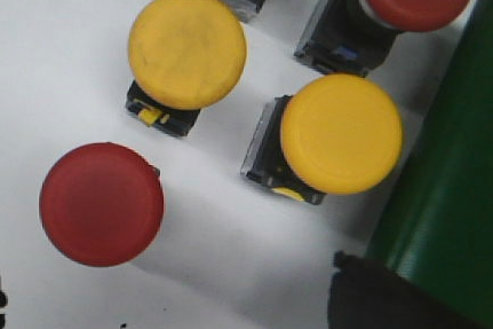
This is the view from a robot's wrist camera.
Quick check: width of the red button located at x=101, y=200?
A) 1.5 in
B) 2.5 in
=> A
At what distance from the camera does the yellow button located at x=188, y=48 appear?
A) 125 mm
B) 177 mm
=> B
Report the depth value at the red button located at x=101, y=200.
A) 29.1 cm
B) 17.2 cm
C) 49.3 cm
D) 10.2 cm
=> B
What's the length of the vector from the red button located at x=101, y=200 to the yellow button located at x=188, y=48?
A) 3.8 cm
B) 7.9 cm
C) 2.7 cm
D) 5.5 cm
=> D
